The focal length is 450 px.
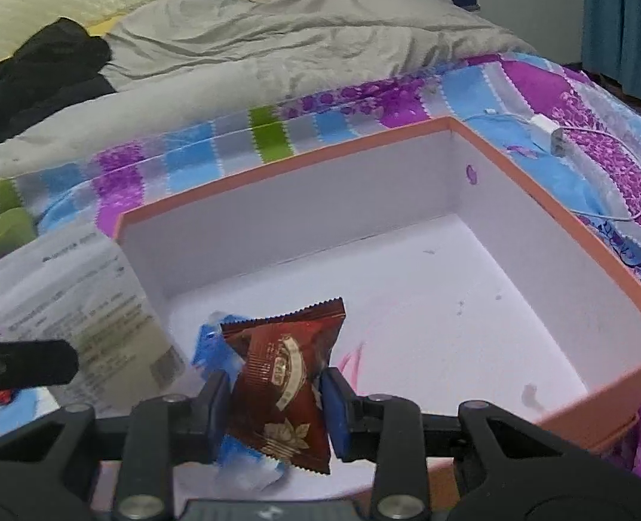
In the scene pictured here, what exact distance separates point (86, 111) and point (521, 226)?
0.77 m

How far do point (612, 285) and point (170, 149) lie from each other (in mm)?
628

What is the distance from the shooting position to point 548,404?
298 millimetres

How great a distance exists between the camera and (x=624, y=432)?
0.23m

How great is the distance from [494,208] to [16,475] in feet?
1.33

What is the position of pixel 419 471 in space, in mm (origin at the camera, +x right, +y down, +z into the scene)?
(19, 38, 73)

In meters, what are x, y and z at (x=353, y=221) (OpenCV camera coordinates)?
(0.035, -0.041, 0.462)

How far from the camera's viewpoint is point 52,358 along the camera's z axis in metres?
0.14

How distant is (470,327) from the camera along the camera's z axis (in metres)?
0.37

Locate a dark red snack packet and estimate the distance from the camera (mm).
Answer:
[282, 381], 146 mm

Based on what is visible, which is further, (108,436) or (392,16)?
(392,16)

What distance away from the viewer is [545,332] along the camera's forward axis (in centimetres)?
34.5

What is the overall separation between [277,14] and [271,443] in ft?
3.47

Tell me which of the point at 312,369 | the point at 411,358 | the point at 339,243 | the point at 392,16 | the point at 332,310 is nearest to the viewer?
the point at 312,369

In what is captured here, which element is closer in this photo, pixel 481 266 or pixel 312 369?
pixel 312 369

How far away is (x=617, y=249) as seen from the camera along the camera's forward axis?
38.6cm

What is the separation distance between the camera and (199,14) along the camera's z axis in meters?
1.00

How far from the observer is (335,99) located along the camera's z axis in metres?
0.69

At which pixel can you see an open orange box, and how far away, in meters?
[622,285], 0.231 meters
